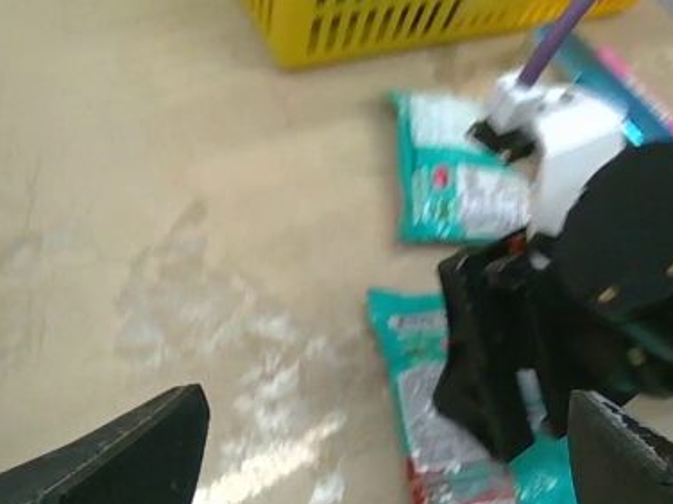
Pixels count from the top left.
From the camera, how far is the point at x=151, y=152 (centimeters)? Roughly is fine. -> 47 cm
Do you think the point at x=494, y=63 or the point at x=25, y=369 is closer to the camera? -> the point at x=25, y=369
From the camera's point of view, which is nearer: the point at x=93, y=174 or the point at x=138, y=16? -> the point at x=93, y=174
